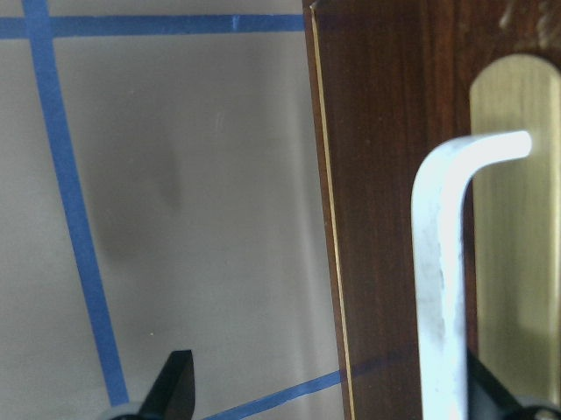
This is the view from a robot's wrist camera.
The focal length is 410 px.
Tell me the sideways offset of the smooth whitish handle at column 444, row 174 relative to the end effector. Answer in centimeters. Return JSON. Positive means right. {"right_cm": 3}
